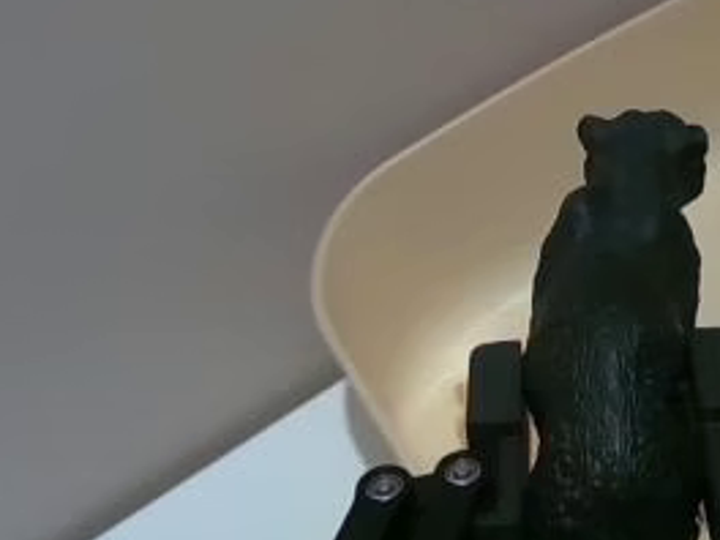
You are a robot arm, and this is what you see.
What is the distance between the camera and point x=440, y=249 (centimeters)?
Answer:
34.2 cm
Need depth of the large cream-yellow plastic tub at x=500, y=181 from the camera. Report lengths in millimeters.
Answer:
339 mm
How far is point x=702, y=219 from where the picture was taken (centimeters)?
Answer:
38.0 cm
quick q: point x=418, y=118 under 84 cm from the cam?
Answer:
Yes
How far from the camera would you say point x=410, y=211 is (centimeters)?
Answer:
33.2 cm
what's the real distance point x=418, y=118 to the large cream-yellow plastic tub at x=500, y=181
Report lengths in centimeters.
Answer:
3.3 cm
